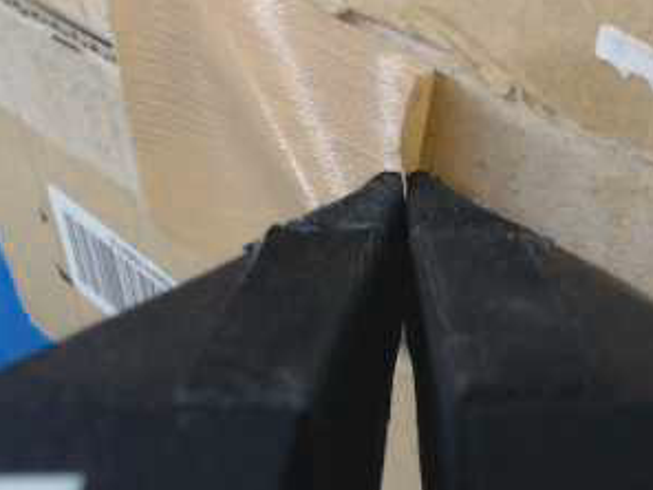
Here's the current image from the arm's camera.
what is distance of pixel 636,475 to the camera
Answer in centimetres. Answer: 6.9
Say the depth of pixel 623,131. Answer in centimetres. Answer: 14.2
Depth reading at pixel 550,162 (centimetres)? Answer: 15.1
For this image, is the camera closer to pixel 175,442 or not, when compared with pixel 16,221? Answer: yes
